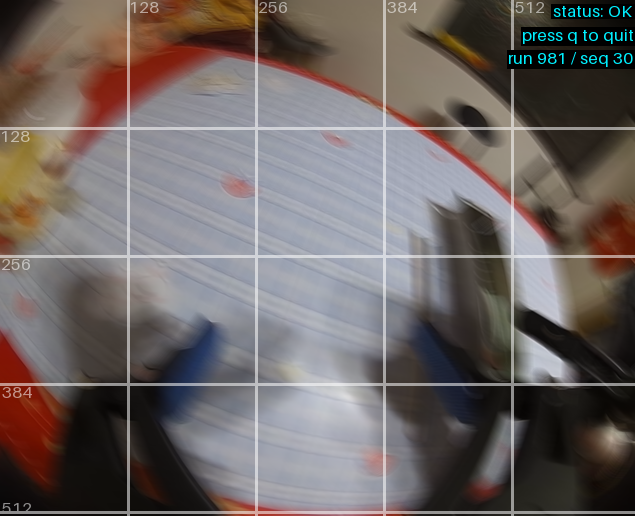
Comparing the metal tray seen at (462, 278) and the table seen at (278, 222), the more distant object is the metal tray.
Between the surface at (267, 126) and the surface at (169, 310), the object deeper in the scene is the surface at (267, 126).
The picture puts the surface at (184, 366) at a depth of 7 cm.
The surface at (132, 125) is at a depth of 22 cm.
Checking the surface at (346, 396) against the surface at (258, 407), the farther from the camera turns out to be the surface at (346, 396).
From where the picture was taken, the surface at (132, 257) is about 16 cm away.
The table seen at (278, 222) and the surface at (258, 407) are 16 cm apart.
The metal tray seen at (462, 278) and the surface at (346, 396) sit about 20 cm from each other.
